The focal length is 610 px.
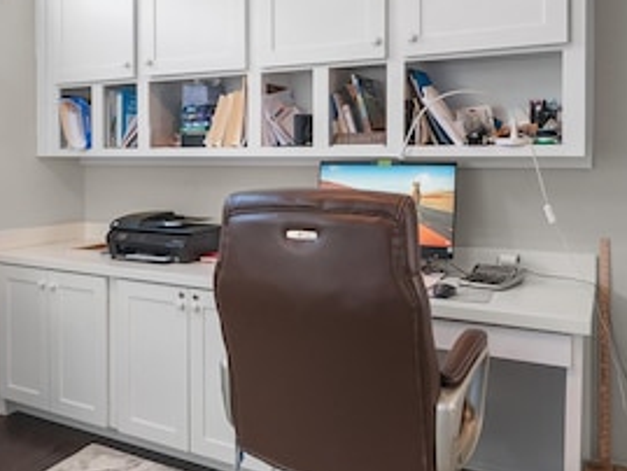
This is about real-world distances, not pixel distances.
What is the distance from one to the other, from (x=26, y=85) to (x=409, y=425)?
99.7 inches

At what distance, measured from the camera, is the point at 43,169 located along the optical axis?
3.09m

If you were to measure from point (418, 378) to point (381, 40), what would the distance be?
1.28 meters

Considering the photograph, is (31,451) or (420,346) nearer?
(420,346)

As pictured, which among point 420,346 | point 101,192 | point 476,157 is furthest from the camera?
point 101,192

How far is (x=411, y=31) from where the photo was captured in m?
2.20

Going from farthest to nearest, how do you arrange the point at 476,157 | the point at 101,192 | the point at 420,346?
1. the point at 101,192
2. the point at 476,157
3. the point at 420,346

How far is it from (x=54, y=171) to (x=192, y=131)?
950mm

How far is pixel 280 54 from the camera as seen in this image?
2.41 metres

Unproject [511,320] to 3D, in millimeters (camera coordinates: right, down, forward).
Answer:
(562, 234, 1928)

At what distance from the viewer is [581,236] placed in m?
2.40

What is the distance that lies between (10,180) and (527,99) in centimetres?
240

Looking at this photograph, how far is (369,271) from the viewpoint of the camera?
143 centimetres

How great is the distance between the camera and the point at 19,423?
2882 mm

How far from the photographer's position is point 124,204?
322 centimetres

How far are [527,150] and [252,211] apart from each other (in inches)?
42.8

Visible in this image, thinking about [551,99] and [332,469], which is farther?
[551,99]

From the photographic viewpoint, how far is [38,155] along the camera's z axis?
9.99 ft

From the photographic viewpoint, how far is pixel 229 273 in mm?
1597

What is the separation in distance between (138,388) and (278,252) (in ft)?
4.48

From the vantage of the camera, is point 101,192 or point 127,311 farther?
point 101,192

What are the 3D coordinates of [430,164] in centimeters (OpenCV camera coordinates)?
(43, -29, 243)

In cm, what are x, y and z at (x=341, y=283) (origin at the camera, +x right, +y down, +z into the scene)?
(5, 10, 145)
